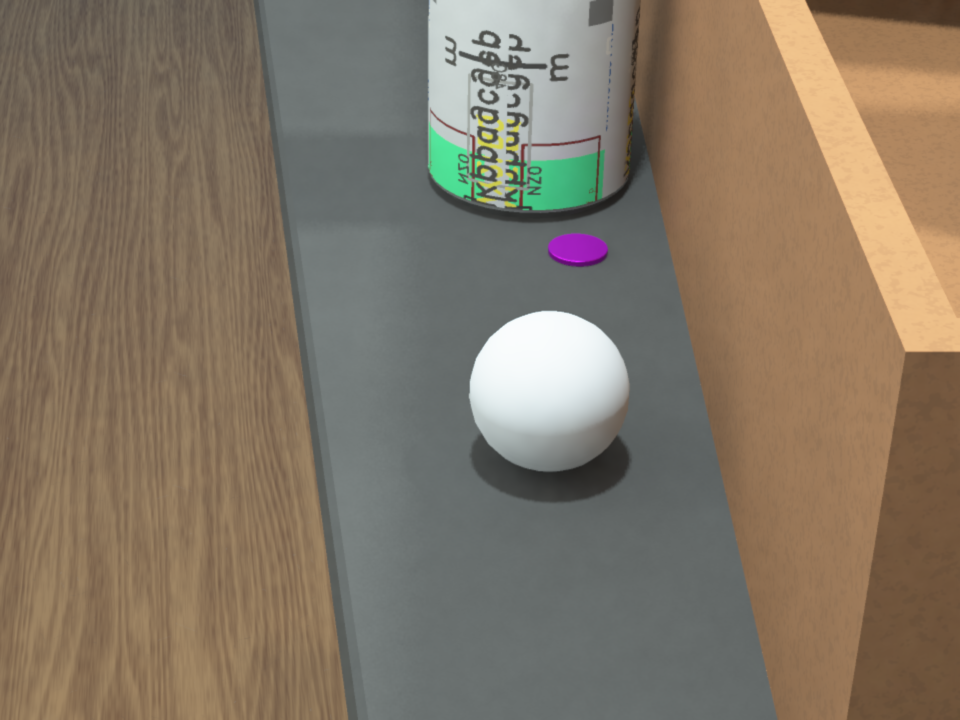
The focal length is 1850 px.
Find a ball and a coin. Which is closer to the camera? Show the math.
Ball: pixel (549, 391), depth ≈ 44.2 cm
Coin: pixel (577, 250), depth ≈ 56.4 cm
Comparison: 44.2 < 56.4
Closer to the camera: ball
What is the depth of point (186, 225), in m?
2.55
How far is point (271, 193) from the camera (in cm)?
264.3
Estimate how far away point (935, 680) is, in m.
0.32
